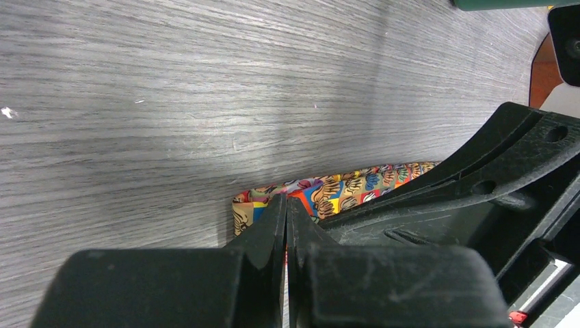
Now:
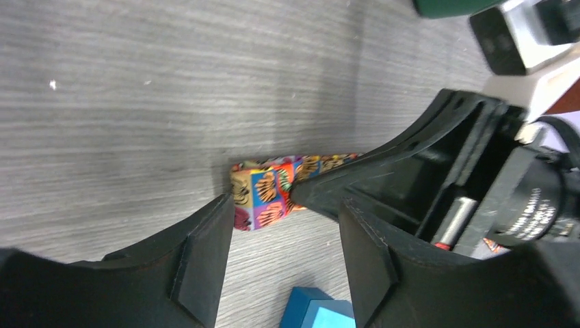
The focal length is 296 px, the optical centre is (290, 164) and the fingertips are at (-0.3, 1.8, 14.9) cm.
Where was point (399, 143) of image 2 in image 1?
[455, 176]
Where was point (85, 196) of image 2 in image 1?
[60, 252]
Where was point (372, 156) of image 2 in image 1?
[423, 193]
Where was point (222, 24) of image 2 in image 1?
[235, 22]
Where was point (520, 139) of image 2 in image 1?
out of view
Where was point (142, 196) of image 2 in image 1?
[135, 242]
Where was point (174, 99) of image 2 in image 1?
[175, 120]
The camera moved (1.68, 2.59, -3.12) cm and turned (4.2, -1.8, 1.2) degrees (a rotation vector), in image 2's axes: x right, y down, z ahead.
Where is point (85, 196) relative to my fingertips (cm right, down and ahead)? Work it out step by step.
Same point in image 1: (60, 252)
Lens distortion: small
With the camera's turn undone = (60, 252) rotated by (-4.2, 1.8, -1.2) degrees = (71, 279)
Parallax in y = 279 - 196 = 83 px
Pixels from centre = 279 - 164 = 115 px
Depth = (focal length · move down - pixels from centre · move ahead) / parallax = (296 · 2.59 - 115 · (-3.12)) / 83 = (766.64 - (-358.8)) / 83 = 1125.44 / 83 = 13.6 cm
Right of the camera = (x - centre x) · depth / focal length = (85 - 290) · 13.6 / 296 = -9.4 cm
Down from the camera = (y - centre y) · depth / focal length = (196 - 164) · 13.6 / 296 = 1.5 cm
Offset = (right, down, depth) - fingertips = (-9.4, 1.5, 13.6) - (-0.3, 1.8, 14.9) = (-9.1, -0.3, -1.3) cm
If I closed now, would that point be between the fingertips? no
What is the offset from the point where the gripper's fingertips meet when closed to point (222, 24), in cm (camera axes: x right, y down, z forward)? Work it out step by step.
Same point in image 1: (235, 22)
Lens distortion: small
With the camera's turn undone = (235, 22) rotated by (-4.2, 1.8, -1.2) degrees = (244, 50)
Parallax in y = 50 - 24 = 26 px
Pixels from centre = 50 - 164 = -114 px
Depth = (focal length · move down - pixels from centre · move ahead) / parallax = (296 · 2.59 - (-114) · (-3.12)) / 26 = (766.64 - 355.68) / 26 = 410.96 / 26 = 15.8 cm
Right of the camera = (x - centre x) · depth / focal length = (222 - 290) · 15.8 / 296 = -3.6 cm
Down from the camera = (y - centre y) · depth / focal length = (24 - 164) · 15.8 / 296 = -7.5 cm
Offset = (right, down, depth) - fingertips = (-3.6, -7.5, 15.8) - (-0.3, 1.8, 14.9) = (-3.3, -9.3, 0.9) cm
If I closed now, would that point be between the fingertips? no
